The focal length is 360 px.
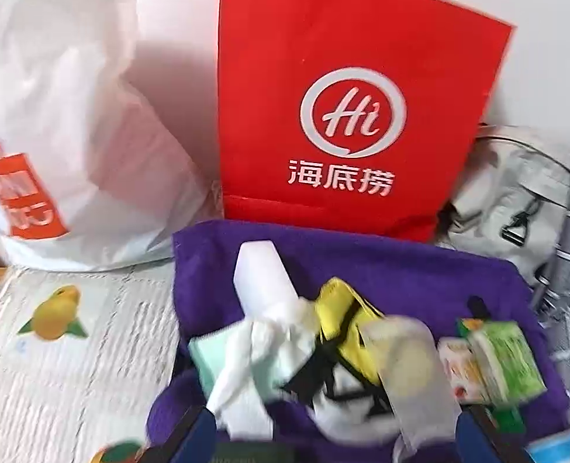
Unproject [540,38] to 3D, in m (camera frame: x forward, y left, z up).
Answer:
(0.306, -0.280, 0.256)

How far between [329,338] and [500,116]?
1.184ft

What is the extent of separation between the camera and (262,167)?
1.099 ft

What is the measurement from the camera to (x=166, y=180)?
320mm

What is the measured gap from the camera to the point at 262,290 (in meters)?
0.272

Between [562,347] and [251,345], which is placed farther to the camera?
[562,347]

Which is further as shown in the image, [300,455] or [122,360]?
[122,360]

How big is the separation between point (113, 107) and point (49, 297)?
0.209 metres

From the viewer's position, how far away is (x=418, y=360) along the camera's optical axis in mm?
253

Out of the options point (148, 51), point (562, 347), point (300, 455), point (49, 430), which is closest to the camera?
point (300, 455)

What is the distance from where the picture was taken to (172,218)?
1.120ft

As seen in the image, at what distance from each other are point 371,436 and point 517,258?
269 millimetres

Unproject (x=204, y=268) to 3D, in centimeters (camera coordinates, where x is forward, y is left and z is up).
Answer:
(31.5, 7.1, -3.1)

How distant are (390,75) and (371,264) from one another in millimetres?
189

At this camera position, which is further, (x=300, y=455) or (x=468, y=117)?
(x=468, y=117)

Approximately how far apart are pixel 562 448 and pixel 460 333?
0.154 m

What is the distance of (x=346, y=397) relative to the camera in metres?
0.226

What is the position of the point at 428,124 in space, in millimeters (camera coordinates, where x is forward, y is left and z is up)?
(284, -118, 97)

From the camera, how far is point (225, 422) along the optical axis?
0.706 feet

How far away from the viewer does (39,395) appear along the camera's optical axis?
244 millimetres

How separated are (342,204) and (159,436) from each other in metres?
0.261

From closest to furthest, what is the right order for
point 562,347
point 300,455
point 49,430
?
point 300,455, point 49,430, point 562,347

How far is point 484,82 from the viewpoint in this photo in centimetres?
25.0
